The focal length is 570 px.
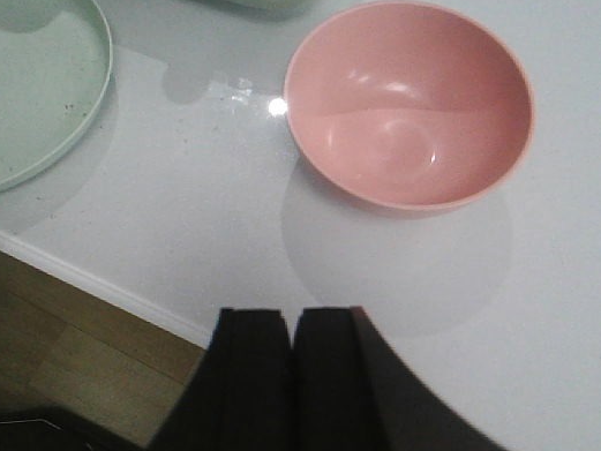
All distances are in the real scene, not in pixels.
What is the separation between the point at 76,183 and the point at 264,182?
0.374 ft

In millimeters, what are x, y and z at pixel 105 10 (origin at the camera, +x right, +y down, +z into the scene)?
(-137, -151, 392)

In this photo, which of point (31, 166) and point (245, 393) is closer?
point (245, 393)

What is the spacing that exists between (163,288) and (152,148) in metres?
0.092

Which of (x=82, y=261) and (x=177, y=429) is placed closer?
(x=177, y=429)

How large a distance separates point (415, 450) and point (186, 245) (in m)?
0.271

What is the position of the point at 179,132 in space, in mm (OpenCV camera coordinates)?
(-77, -60, 358)

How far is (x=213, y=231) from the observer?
1.099 ft

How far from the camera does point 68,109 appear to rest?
0.353m

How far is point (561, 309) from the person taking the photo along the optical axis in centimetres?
32.6

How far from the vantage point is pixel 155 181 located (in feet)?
1.131

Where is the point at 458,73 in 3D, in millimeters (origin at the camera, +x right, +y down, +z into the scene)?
(99, -95, 356)

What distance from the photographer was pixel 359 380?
92 millimetres

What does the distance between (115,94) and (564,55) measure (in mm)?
305

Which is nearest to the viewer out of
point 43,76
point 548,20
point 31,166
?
point 31,166

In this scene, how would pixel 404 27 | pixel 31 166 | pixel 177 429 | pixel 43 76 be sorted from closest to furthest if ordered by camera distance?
pixel 177 429, pixel 31 166, pixel 404 27, pixel 43 76

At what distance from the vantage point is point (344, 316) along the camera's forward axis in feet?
0.363

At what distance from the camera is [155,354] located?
1082 mm

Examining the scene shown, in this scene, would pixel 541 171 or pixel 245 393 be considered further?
pixel 541 171

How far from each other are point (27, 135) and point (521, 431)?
1.072 feet

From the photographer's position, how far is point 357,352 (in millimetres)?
98

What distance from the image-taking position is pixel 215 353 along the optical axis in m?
0.097
